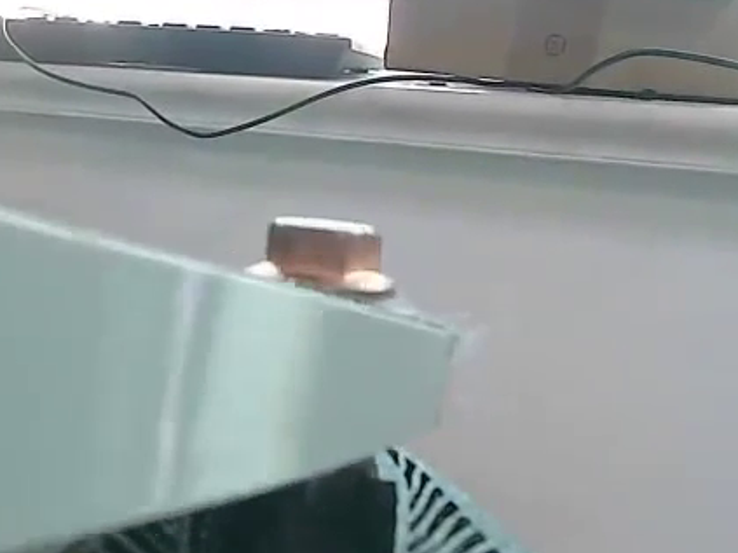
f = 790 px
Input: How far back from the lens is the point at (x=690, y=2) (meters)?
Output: 0.301m
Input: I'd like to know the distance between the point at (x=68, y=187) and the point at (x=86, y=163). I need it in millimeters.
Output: 23mm
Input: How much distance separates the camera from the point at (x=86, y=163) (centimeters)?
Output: 49.8cm
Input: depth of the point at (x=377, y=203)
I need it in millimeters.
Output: 437mm
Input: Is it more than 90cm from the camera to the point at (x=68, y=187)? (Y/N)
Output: N
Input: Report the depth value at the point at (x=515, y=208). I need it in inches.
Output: 16.2in
